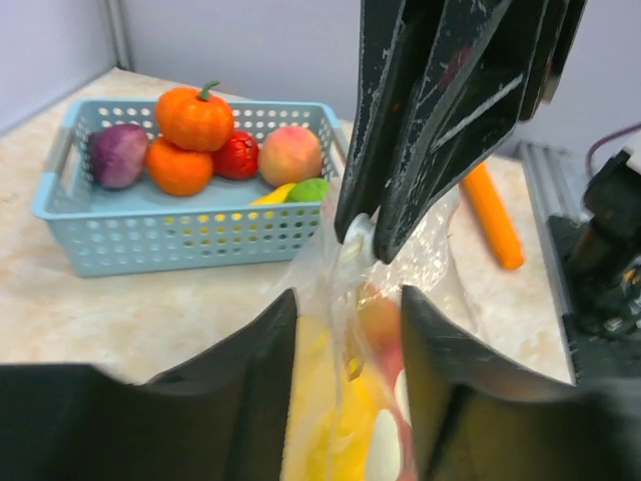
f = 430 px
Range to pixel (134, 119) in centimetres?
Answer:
52.4 centimetres
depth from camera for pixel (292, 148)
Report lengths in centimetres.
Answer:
51.7 centimetres
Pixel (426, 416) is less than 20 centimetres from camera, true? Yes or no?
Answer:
yes
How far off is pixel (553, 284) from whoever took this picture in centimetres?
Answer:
48.7 centimetres
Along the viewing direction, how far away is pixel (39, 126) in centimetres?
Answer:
60.1 centimetres
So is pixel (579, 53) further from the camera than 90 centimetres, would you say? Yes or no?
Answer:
no
